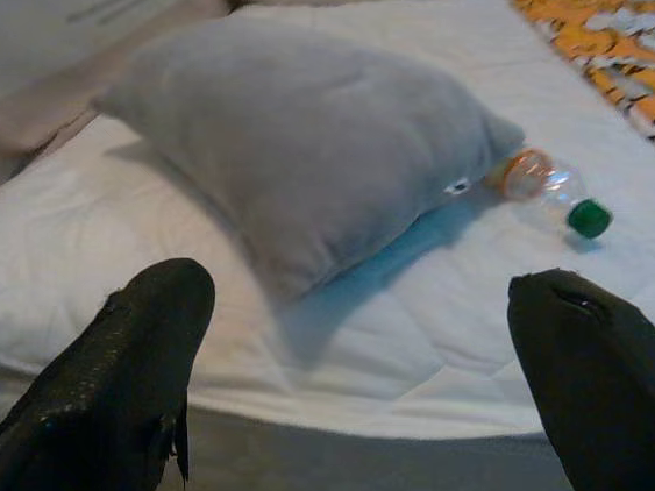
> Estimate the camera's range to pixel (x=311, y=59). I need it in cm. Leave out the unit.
41.1
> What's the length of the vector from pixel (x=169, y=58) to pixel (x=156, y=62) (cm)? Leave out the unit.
2.3
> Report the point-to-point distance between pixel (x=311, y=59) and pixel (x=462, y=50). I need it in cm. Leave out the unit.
55.2
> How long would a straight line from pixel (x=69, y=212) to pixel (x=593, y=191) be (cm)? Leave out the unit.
55.7
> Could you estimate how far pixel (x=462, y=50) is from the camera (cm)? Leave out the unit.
86.2
